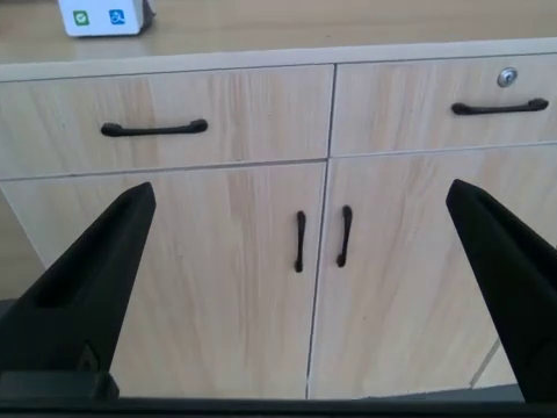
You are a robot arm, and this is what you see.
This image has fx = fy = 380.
<question>Depth reading at point (86, 187)? No need to be exact. Use a full sentence.</question>
<answer>Along the camera's viewing axis, point (86, 187) is 53 centimeters out.</answer>
<question>Pick the nearer of point (332, 231) and point (335, 333). Use a full sentence.</question>
<answer>In this photo, of point (332, 231) and point (335, 333), the one closer to the camera is point (332, 231).</answer>
<question>hey which is further back, point (5, 260) or point (215, 354)
Use a full sentence.</question>
<answer>Between point (5, 260) and point (215, 354), the one lying at greater depth is point (5, 260).</answer>
<question>Of point (335, 375) and point (391, 290), which one is farther from the camera? Use a full sentence.</question>
<answer>Comparing point (335, 375) and point (391, 290), the more distant object is point (335, 375).</answer>
<question>How far apart, point to point, are point (5, 260) and point (215, 354)? No need to be exact. Use a full sentence.</question>
<answer>The direct distance between point (5, 260) and point (215, 354) works out to 86 centimeters.</answer>
<question>Tell me how far it is between point (332, 231) and point (335, 375). No need to be exact. Use a full sentence.</question>
<answer>Point (335, 375) lies at a distance from point (332, 231) of about 55 centimeters.</answer>
